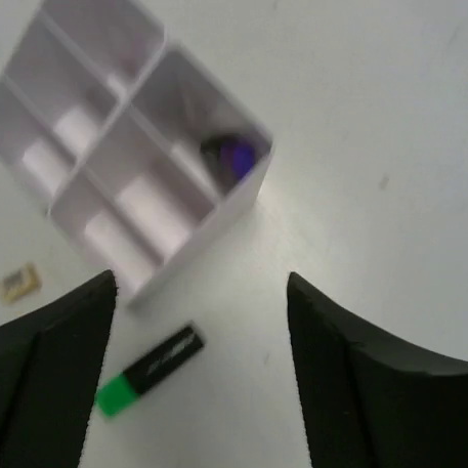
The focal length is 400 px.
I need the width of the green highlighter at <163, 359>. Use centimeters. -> 2.5 centimeters
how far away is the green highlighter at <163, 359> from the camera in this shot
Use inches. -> 13.4 inches
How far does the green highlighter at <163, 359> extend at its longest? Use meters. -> 0.103 meters
